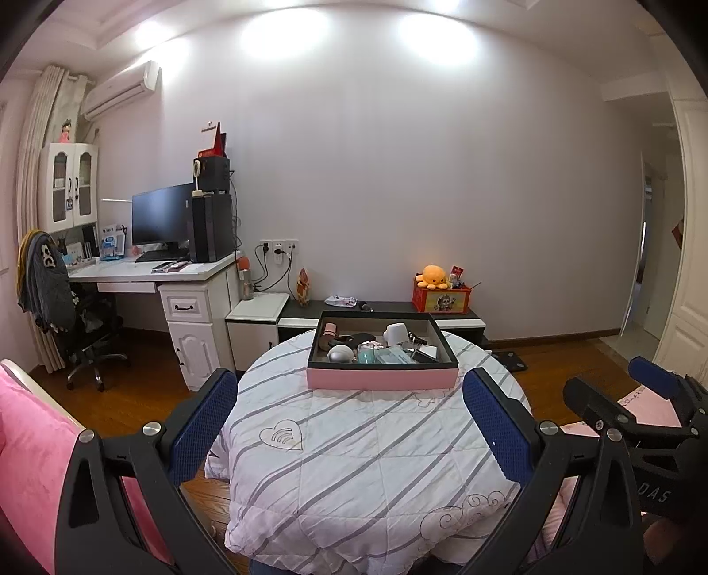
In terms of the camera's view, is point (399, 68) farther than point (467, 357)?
Yes

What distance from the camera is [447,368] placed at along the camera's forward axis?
46.9cm

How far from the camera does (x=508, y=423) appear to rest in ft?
0.235

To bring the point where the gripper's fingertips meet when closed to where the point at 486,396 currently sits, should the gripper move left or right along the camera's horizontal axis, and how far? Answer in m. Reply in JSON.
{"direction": "right", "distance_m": 0.053}

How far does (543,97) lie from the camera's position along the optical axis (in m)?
1.317

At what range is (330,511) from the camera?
9.74 inches

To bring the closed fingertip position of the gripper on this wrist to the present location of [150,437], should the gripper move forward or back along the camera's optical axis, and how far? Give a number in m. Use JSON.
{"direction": "back", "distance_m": 0.072}

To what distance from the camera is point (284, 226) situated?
1.630 meters

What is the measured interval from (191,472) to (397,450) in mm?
350

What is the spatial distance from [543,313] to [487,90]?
1809 millimetres

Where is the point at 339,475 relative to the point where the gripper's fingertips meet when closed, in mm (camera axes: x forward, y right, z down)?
(170, -10, 208)

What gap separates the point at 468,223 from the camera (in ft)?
5.350

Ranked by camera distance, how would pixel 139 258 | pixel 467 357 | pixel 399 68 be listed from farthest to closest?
pixel 139 258 > pixel 399 68 > pixel 467 357

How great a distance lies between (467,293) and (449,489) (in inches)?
56.87

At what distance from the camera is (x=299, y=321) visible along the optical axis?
4.811ft

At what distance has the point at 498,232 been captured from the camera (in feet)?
5.405

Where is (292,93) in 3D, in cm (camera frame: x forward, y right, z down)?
(135.6, -34.4, -124.0)

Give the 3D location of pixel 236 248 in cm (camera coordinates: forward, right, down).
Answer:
(163.5, -71.2, -27.3)

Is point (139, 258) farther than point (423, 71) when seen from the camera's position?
Yes

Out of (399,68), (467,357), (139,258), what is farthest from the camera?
(139,258)

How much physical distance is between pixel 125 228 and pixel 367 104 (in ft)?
6.536

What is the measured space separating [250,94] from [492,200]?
1.749 meters

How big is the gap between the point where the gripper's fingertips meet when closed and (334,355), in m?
0.374

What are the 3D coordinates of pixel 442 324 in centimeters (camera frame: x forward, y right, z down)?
(147.2, 53.6, 18.7)

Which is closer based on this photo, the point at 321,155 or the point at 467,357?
the point at 467,357

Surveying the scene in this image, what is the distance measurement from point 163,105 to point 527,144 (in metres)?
2.680

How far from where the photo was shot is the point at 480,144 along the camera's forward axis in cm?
146.3
